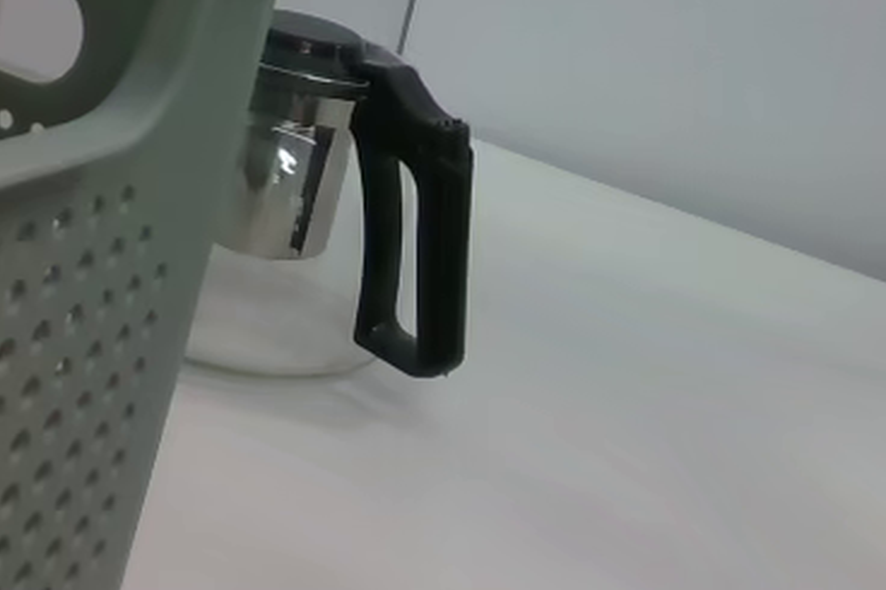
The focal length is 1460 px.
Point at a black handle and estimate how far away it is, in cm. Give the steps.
Location: (400, 124)
Edges: (411, 68), (411, 374)
Size in pixels = 374 − 68 = 306 px
Actual size ≈ 10.7 cm
Depth = focal length × actual size ÷ size in pixels = 1460 × 10.7 ÷ 306 = 51.1 cm
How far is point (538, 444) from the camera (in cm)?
52.8
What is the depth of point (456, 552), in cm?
44.4
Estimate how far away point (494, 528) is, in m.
0.463
